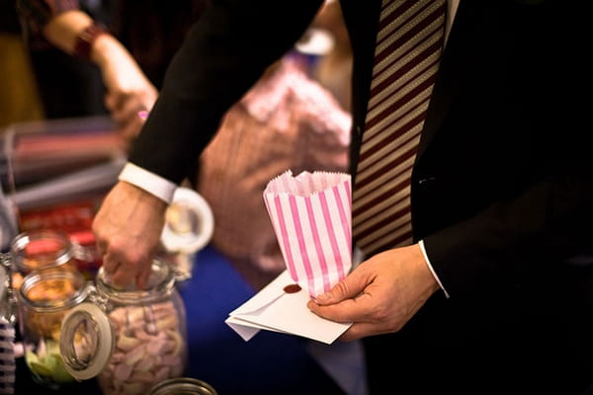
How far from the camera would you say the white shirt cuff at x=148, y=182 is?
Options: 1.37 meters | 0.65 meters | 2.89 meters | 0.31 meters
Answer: 1.37 meters
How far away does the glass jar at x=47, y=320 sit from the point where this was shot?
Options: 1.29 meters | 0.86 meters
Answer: 1.29 meters
